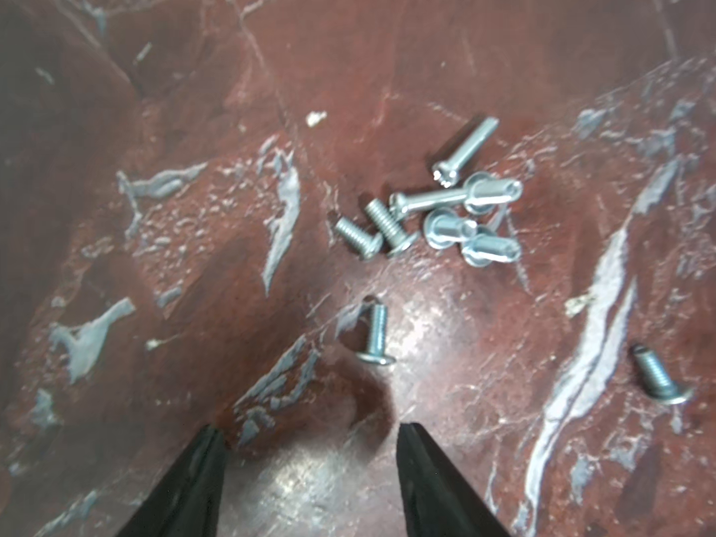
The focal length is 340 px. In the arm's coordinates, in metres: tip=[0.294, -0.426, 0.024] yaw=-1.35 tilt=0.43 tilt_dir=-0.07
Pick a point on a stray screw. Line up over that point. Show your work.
Stray screw: at (369, 243)
Going straight down, the gripper lands at: (306, 423)
Error right in the picture ≈ 0.017 m
Error up in the picture ≈ 0.052 m
Picture right, in the arm's axes = (cos(yaw), sin(yaw)) = (cos(-1.35), sin(-1.35)) = (0.219, -0.976)
Picture up, in the arm's axes = (-sin(yaw), cos(yaw)) = (0.976, 0.219)
Move = error right × picture right + error up × picture up = 0.017 × (0.219, -0.976) + 0.052 × (0.976, 0.219) = (0.054, -0.005) m
New position = tip + move = (0.294, -0.426) + (0.054, -0.005) = (0.348, -0.431) m
Distance to move = √(0.054² + (-0.005)²) = 0.054 m
Lined up to begin with (within 0.02 m)? 0.054 ≥ 0.02, so no
